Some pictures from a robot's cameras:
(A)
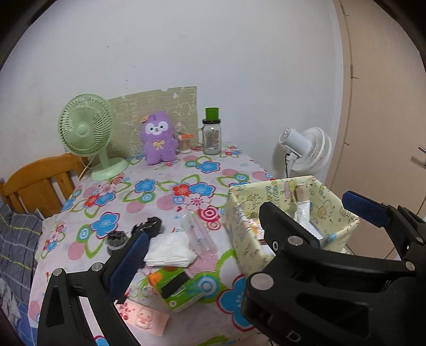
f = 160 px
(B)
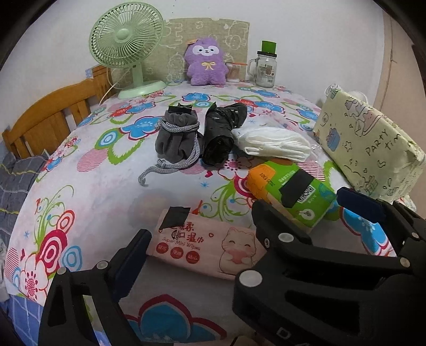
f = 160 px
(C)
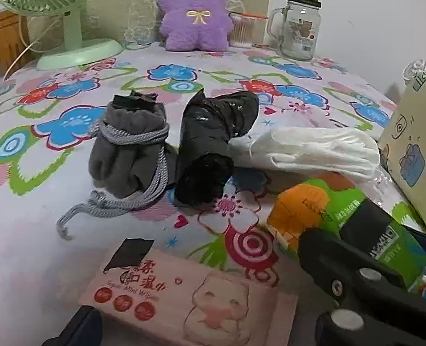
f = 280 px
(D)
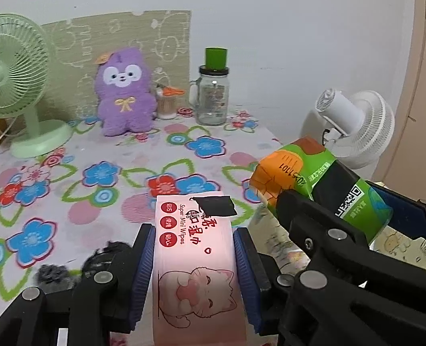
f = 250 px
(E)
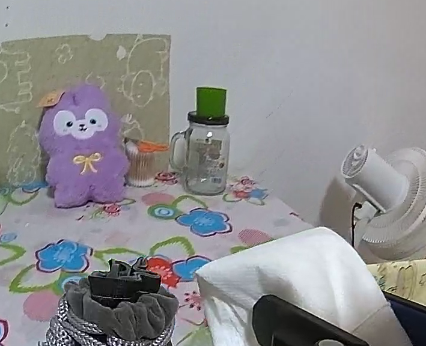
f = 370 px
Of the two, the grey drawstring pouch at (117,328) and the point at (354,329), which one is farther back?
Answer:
point at (354,329)
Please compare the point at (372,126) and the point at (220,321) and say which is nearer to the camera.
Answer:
point at (220,321)
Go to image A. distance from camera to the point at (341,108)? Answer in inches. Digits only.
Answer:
32.9
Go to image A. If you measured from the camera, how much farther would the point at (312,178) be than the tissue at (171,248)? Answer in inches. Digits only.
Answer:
2.7
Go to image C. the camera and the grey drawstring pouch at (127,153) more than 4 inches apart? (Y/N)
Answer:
Y
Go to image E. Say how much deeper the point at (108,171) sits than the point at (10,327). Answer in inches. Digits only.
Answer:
11.3
